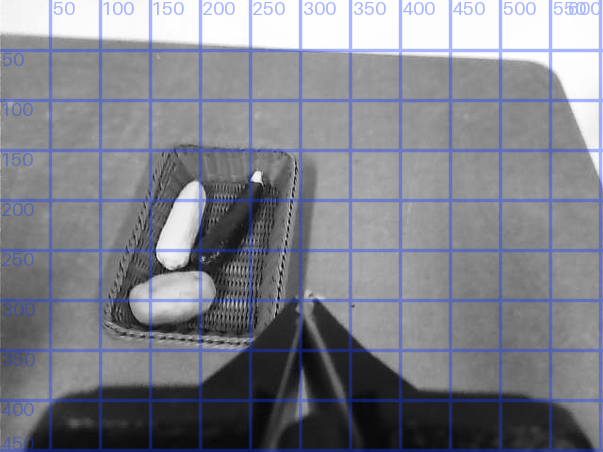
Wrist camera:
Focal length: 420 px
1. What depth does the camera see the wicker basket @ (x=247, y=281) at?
Looks like 20.9 inches.
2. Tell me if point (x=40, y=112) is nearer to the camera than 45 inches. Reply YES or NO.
YES
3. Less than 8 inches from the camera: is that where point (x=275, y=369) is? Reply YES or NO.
YES
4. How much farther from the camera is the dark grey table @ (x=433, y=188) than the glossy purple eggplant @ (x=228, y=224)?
The gap is 4.1 inches.
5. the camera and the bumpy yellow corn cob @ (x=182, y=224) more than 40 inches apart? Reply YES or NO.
NO
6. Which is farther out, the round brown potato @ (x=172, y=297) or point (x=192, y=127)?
I'd go with point (x=192, y=127).
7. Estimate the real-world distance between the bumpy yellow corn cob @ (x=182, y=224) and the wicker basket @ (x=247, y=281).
It's about 4.2 inches.
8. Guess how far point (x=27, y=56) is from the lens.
Roughly 30.3 inches.
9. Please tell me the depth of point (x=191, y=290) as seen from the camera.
18.2 inches, roughly.
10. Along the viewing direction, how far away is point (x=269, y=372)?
I'd say 3.3 inches.
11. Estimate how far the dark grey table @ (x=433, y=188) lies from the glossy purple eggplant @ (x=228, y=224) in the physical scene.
Looks like 12.2 inches.
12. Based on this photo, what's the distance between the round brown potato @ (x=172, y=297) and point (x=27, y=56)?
Roughly 24.1 inches in a straight line.
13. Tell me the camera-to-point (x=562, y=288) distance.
I'd estimate 21.8 inches.
